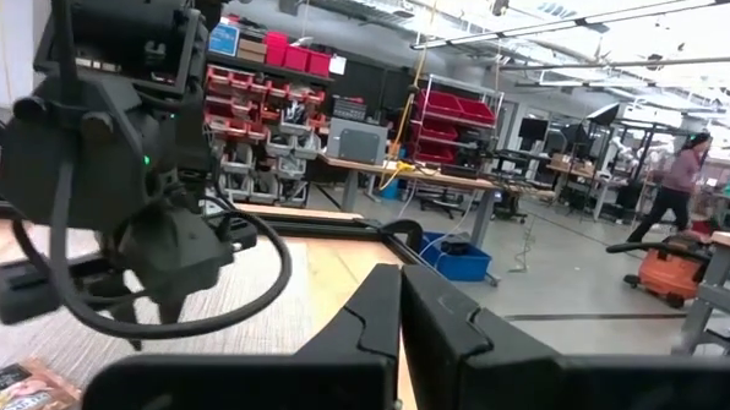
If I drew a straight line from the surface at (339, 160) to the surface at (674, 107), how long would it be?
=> 4.94 m
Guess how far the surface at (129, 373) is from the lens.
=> 0.03 m
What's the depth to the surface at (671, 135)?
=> 4.75 m
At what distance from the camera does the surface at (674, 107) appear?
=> 4.96 m
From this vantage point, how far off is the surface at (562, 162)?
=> 5.04 m
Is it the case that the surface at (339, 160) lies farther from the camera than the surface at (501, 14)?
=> nope
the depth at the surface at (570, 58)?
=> 5.16 m
